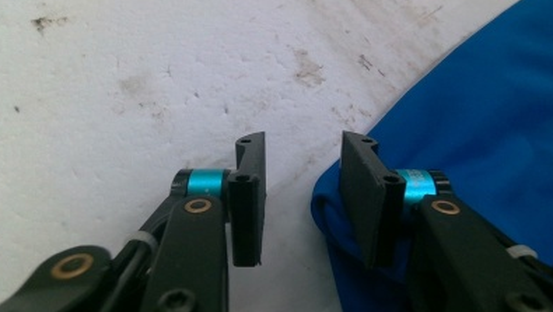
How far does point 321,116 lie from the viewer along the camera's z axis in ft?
0.434

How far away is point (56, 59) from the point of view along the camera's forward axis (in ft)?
0.405

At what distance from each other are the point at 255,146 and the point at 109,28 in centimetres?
9.8

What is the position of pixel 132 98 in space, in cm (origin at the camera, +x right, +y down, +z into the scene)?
(-5.8, -2.3, 12.1)

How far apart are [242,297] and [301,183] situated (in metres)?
0.045

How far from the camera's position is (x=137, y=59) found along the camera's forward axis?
130mm

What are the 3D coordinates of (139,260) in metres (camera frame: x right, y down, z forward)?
(-0.029, 0.022, 0.063)

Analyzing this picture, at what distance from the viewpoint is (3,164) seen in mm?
102

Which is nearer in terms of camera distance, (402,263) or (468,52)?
(402,263)

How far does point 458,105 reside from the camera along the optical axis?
13.4 cm

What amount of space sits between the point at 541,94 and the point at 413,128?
0.086 metres

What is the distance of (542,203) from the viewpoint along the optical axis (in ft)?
0.386

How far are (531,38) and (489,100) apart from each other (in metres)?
0.071

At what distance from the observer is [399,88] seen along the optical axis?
14.7 cm

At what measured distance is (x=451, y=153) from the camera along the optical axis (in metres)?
0.119

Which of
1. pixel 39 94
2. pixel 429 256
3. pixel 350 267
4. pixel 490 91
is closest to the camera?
pixel 429 256

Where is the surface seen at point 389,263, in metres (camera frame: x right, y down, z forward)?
(0.029, 0.028, 0.079)

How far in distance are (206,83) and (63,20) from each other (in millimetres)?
70

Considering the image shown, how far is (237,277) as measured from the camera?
9.9cm

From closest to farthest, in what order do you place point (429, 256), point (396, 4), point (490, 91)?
point (429, 256)
point (490, 91)
point (396, 4)

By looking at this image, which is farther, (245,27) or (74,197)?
(245,27)

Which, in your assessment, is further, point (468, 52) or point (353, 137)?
point (468, 52)

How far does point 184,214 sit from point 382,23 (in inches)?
6.01
